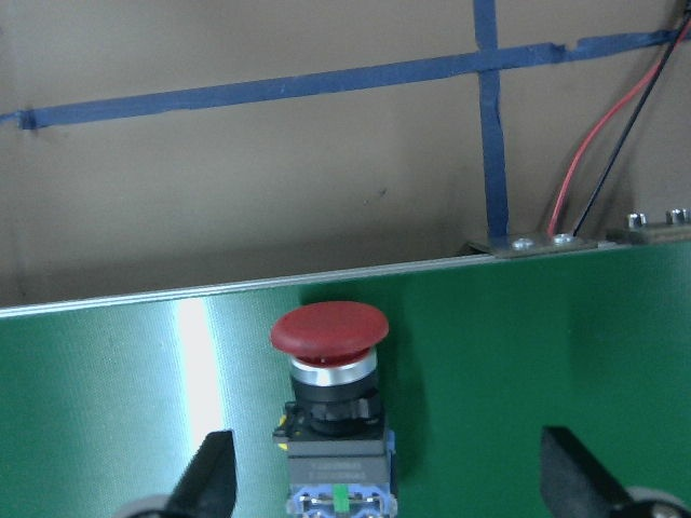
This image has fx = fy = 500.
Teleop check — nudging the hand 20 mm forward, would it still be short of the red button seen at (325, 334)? Nope
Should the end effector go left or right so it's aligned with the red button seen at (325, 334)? Left
